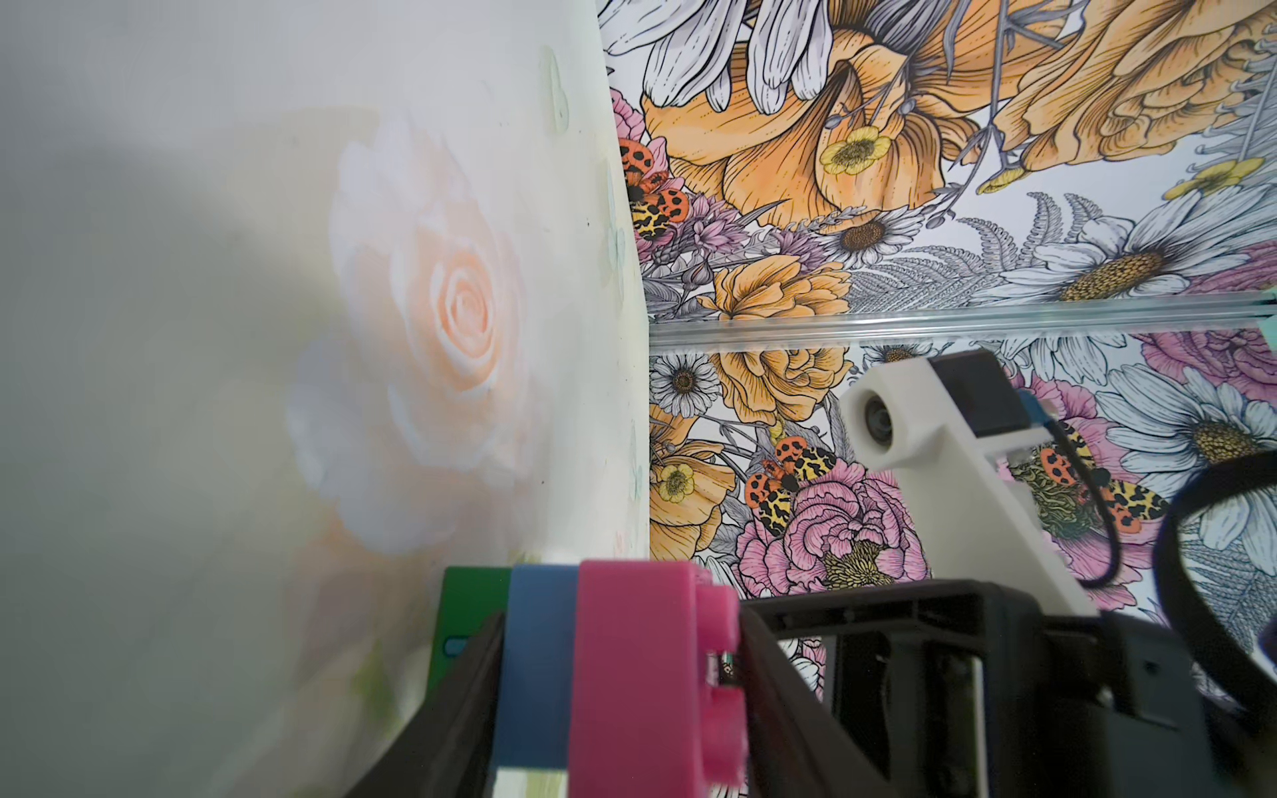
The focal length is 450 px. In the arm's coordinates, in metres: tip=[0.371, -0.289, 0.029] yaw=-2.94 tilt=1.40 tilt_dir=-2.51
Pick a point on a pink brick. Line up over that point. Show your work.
Pink brick: at (643, 677)
Spot straight below the gripper: (470, 621)
Gap right in the picture ≈ -0.023 m (measured in the arm's xy plane; from this camera angle, the point appears right of the landing spot)
Gap up in the picture ≈ 0.008 m (measured in the arm's xy plane; from this camera angle, the point appears below the landing spot)
Picture right, in the arm's axes = (cos(yaw), sin(yaw)) = (cos(-2.94), sin(-2.94)) = (-0.980, -0.200)
Picture up, in the arm's axes = (-sin(yaw), cos(yaw)) = (0.200, -0.980)
Move = gap right × picture right + gap up × picture up = -0.023 × (-0.980, -0.200) + 0.008 × (0.200, -0.980) = (0.024, -0.003) m
Target = tip + move = (0.371, -0.289) + (0.024, -0.003) = (0.395, -0.292) m
Length of the move = √(0.024² + (-0.003)²) = 0.024 m
Lined up before the move (within 0.02 m)? 0.024 ≥ 0.02, so no
